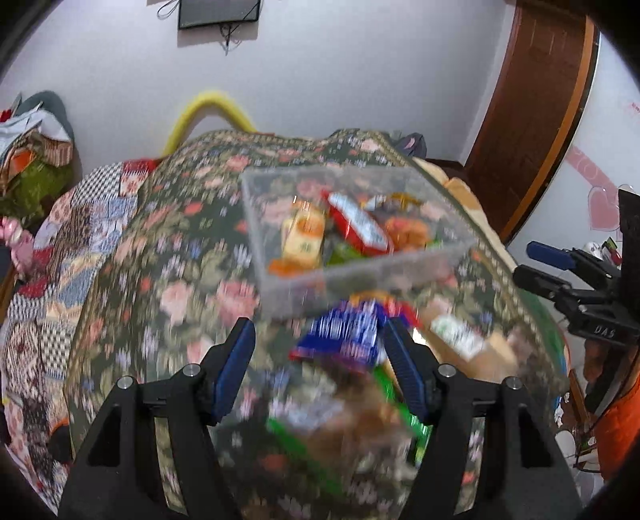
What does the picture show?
Black robot grippers with blue-tipped fingers are over a floral-cloth-covered surface holding a clear plastic bin and several colourful packs.
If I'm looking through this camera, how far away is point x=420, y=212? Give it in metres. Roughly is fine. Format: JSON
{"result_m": 0.34}
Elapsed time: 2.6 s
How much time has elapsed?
2.6 s
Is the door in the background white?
No, it's brown.
